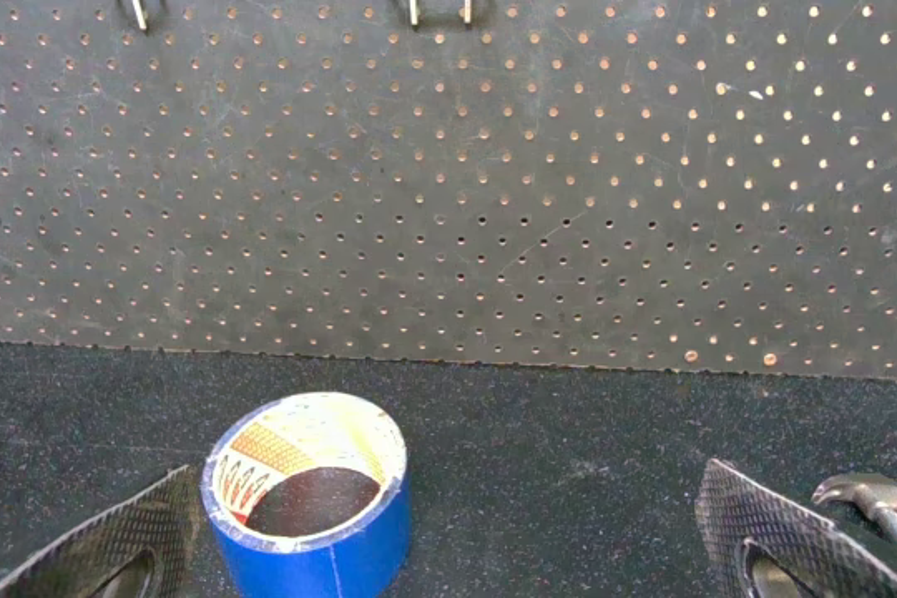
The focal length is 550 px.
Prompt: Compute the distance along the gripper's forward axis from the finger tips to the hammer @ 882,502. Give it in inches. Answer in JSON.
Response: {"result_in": 4.5}

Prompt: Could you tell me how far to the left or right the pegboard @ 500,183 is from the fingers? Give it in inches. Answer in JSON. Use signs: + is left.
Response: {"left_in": -1.0}

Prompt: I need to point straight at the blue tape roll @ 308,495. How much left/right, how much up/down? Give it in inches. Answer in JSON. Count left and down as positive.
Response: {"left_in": 3.0, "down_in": 5.9}

